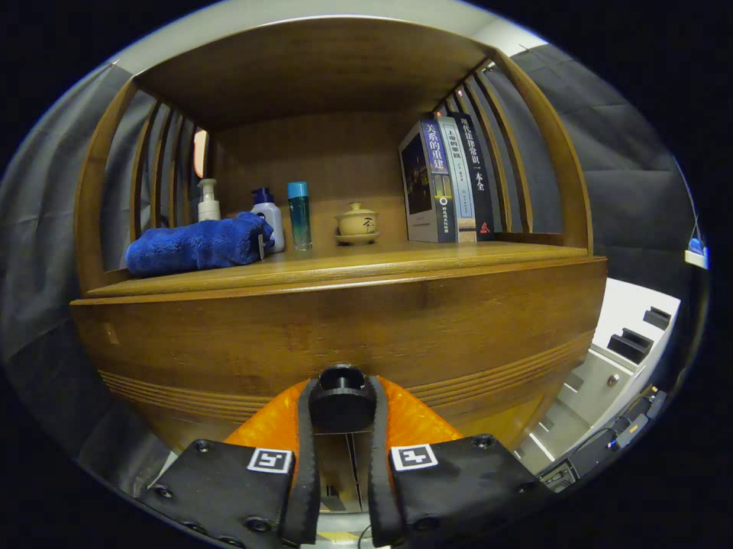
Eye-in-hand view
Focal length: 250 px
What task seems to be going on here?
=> The gripper is empty and facing the shelf, so it may be about to pick up or arrange something there, but the exact task isn't clear.
the teal-capped tube at (299,215) further from lens than the rolled blue towel at (195,244)
=> Yes
Find the distance between the small lidded teacup at (357,222) and the camera. Give it in cm.
=> About 44 cm
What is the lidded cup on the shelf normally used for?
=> It is normally used for brewing and drinking tea.
Do you think the pump bottle at (208,200) or the spot at pixel (298,293) is closer to the camera?
=> The spot at pixel (298,293)
For this photo, is the spot at pixel (296,185) or the spot at pixel (139,331) closer to the camera?
=> The spot at pixel (139,331)
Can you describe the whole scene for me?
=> A gripper with black and orange parts faces a wooden shelf with slatted sides. On the shelf are a blue towel, some bottles, a lidded teacup on a saucer and a few upright books. Dark cloth hangs around the shelf, and some white furniture is partly visible at the lower right.
